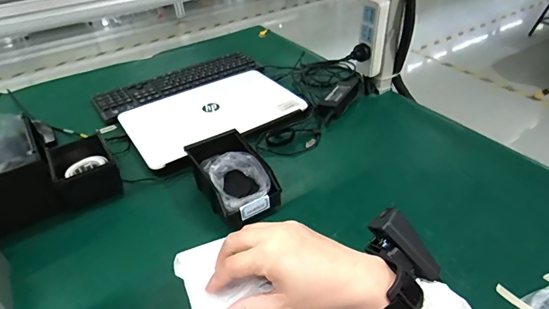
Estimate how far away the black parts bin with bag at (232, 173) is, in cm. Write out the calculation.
Opposite edges: (207, 138), (261, 218)
Actual span ≈ 16.9 cm
Span in pixels = √((261 - 207)² + (218 - 138)²) = 97 px
Focal length ≈ 380 px
Depth = focal length × actual span / span in pixels = 380 × 16.9 / 97 = 66.2 cm
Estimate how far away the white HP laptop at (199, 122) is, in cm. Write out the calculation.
Opposite edges: (133, 144), (279, 84)
Actual span ≈ 36.5 cm
Span in pixels = √((279 - 133)² + (144 - 84)²) = 158 px
Depth = focal length × actual span / span in pixels = 380 × 36.5 / 158 = 87.8 cm
